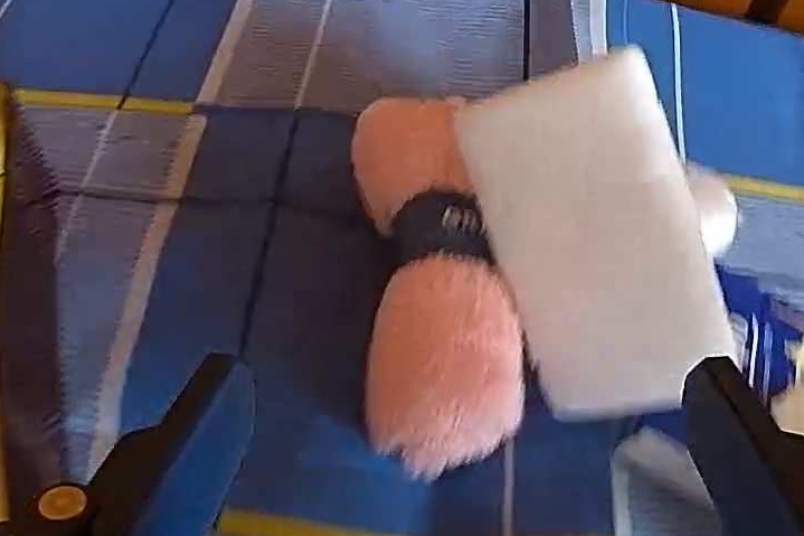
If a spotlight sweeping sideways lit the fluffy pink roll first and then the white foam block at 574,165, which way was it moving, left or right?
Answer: right
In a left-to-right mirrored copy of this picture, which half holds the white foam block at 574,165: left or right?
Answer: left
